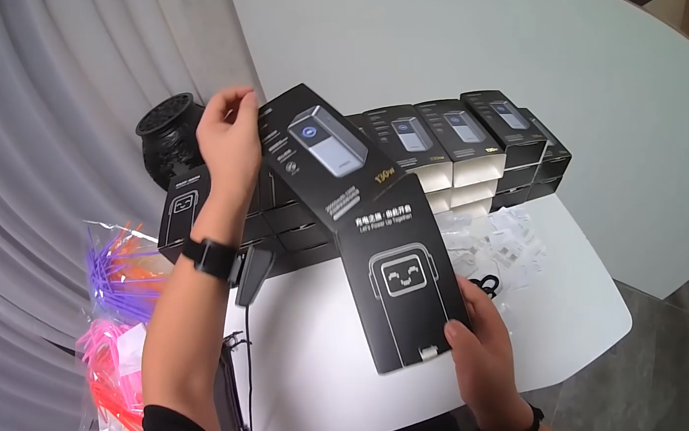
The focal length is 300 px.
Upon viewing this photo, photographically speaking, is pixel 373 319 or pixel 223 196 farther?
pixel 223 196

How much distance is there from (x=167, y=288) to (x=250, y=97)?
22.6 centimetres

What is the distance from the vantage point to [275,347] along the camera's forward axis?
48.1 cm

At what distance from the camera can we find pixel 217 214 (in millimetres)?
295

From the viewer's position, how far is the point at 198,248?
28.2 cm

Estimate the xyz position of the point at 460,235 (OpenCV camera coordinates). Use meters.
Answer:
(0.227, 0.037, 0.563)

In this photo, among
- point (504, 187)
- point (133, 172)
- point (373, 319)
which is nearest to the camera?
point (373, 319)

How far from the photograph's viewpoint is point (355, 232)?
0.937 ft

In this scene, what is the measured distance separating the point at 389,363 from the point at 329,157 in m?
0.212

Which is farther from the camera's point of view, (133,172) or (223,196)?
(133,172)

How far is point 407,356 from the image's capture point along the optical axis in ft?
0.803

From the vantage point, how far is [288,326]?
50.4 centimetres

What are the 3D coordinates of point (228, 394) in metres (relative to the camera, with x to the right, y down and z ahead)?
(-0.203, 0.300, 0.423)

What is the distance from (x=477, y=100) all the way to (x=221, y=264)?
53.6cm

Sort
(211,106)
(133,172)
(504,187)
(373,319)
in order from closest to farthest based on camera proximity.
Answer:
(373,319), (211,106), (504,187), (133,172)

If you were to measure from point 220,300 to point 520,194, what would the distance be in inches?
23.12

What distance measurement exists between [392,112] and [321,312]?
0.388m

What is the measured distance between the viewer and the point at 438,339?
0.815ft

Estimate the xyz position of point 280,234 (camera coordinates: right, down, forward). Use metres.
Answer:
(-0.105, 0.030, 0.490)

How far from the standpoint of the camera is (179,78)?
115.1 centimetres

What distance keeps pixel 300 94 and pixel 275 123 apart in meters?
0.052

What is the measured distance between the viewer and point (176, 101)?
1066 mm

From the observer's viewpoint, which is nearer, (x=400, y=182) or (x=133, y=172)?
(x=400, y=182)
